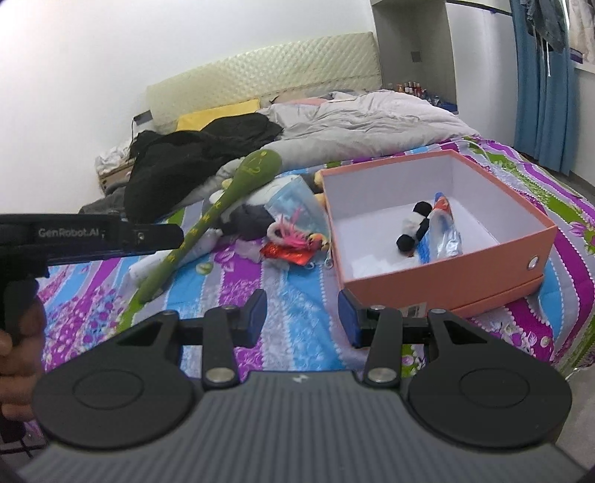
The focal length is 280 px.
[request] I need the actual distance from the spot at pixel (132, 123) to the spot at pixel (313, 303), not the on-screen one. Use feet.
[reply] 7.3 ft or so.
[request] What's the distance from my viewpoint to the spot at pixel (483, 132) in feet?
[reply] Depth: 5.9 ft.
[request] Depth-wise, how much farther is the spot at pixel (126, 76) than the spot at pixel (441, 174) in feet?
[reply] by 3.7 ft
